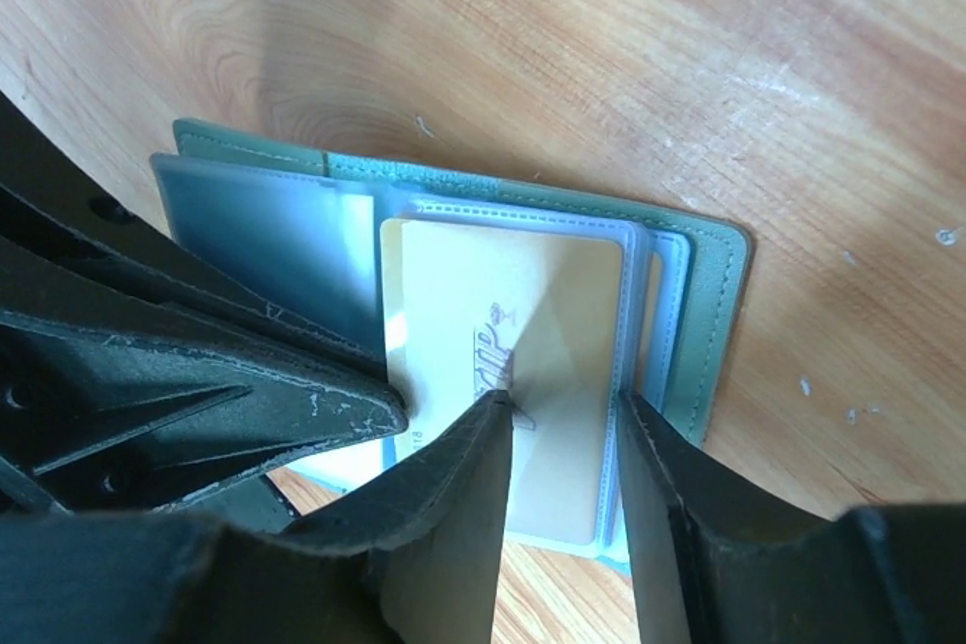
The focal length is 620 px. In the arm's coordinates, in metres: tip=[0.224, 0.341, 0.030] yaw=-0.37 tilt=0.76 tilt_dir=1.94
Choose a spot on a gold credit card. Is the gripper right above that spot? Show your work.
Gold credit card: pixel (501, 295)
Where the gripper would land: (547, 404)
Offset right in the image ≈ -0.010 m
Offset up in the image ≈ 0.027 m
Image right, in the arm's axes = (cos(yaw), sin(yaw)) = (cos(-0.37), sin(-0.37)) = (0.932, -0.362)
Image up, in the arm's axes = (-sin(yaw), cos(yaw)) = (0.362, 0.932)
Move = offset right × image right + offset up × image up = -0.010 × (0.932, -0.362) + 0.027 × (0.362, 0.932) = (0.000, 0.029) m
Goal = tip + move = (0.224, 0.341) + (0.000, 0.029) = (0.224, 0.370) m
Distance to move = √(0.000² + 0.029²) = 0.029 m
Lined up (within 0.02 m)? 0.029 ≥ 0.02, so no
